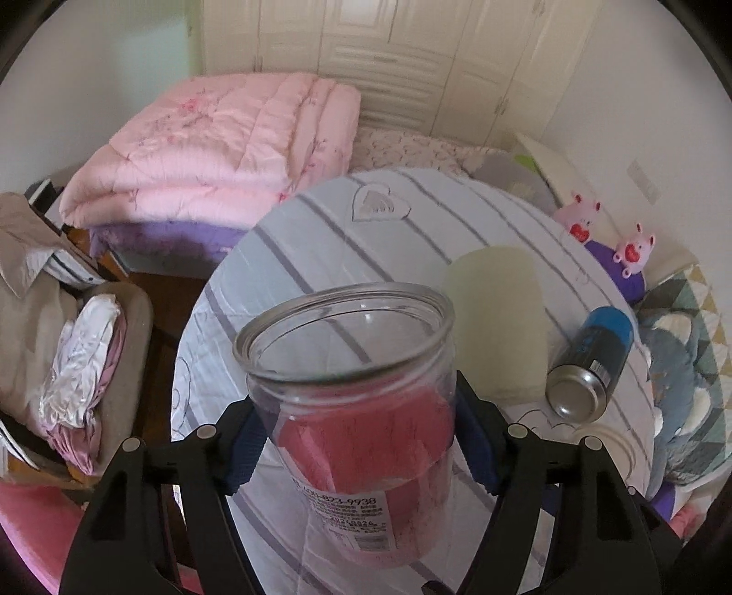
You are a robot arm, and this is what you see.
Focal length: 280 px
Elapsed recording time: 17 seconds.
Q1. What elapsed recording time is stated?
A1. 17 seconds

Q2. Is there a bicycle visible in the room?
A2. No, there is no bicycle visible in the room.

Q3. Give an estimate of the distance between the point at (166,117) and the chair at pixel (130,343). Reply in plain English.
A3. A straight line from the point at (166,117) to the chair at pixel (130,343) would be 81.4 centimeters long.

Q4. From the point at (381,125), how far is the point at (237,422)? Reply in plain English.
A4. The point at (237,422) lies at a distance from the point at (381,125) of about 194.5 centimeters.

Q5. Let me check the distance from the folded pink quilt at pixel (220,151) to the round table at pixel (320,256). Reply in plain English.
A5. The vector from the folded pink quilt at pixel (220,151) to the round table at pixel (320,256) has a length of 56.8 centimeters.

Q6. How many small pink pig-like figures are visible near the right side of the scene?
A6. There are two small pink pig-like figures.

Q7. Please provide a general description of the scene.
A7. The scene shows a room in which black gripper fingers are positioned around a clear container above a striped surface. Various objects and soft furnishings surround it, and pale cabinetry stands in the background.

